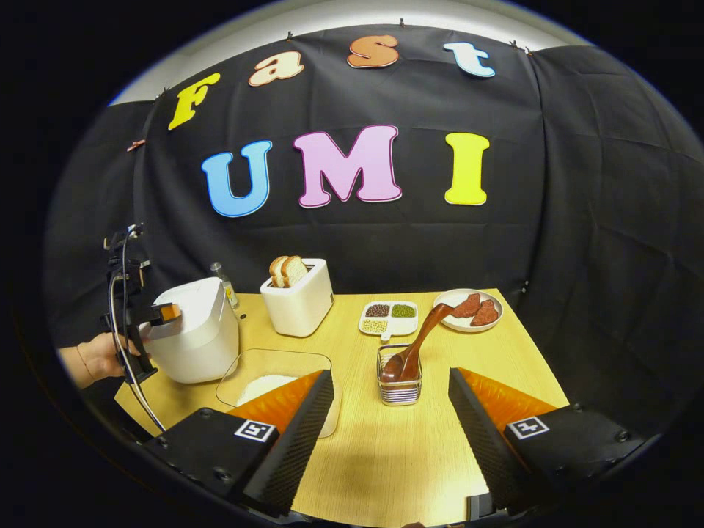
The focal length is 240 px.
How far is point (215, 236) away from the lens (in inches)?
34.74

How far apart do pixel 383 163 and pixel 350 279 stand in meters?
0.490

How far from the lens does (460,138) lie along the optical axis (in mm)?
634

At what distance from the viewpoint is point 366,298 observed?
29.70 inches

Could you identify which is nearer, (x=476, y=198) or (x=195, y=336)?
(x=195, y=336)

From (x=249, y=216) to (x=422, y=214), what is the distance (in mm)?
643

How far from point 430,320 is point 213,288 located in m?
0.520

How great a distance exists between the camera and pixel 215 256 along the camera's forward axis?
3.002ft

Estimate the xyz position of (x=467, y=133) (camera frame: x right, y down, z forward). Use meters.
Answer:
(0.371, -0.518, 0.620)

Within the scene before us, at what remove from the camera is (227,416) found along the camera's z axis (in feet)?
0.231

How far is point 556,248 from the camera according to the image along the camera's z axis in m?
0.626

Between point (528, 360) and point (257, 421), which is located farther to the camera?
point (528, 360)

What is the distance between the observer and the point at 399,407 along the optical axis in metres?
0.353

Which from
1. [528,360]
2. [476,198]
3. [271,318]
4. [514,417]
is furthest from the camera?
[476,198]

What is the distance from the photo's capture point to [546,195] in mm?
633

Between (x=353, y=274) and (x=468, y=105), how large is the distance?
0.843 meters

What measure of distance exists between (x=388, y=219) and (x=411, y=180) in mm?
173

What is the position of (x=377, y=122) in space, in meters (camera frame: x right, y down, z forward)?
(0.063, -0.539, 0.654)

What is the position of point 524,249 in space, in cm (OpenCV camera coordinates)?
(67.6, -7.0, 75.1)

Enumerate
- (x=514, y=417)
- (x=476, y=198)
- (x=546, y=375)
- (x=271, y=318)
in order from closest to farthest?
(x=514, y=417) → (x=546, y=375) → (x=271, y=318) → (x=476, y=198)

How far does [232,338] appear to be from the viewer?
0.510 metres

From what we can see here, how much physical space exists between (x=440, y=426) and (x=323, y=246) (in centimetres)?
72.7
